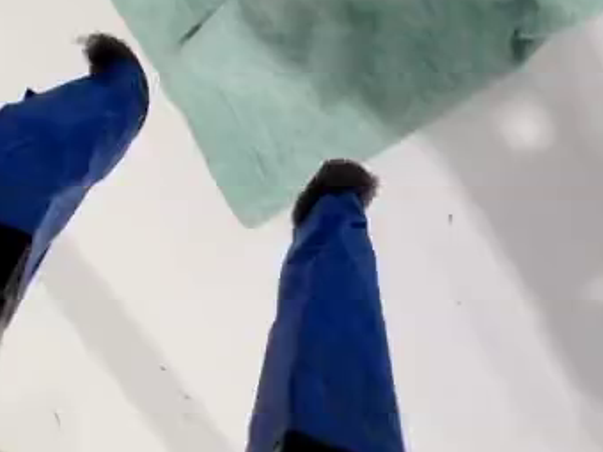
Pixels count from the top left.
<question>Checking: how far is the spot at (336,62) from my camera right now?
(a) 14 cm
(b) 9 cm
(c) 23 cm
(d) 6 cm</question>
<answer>(c) 23 cm</answer>
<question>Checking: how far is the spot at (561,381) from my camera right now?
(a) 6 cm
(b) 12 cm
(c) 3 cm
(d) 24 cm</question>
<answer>(d) 24 cm</answer>
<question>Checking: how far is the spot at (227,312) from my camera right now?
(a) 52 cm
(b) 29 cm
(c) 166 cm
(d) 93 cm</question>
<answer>(b) 29 cm</answer>
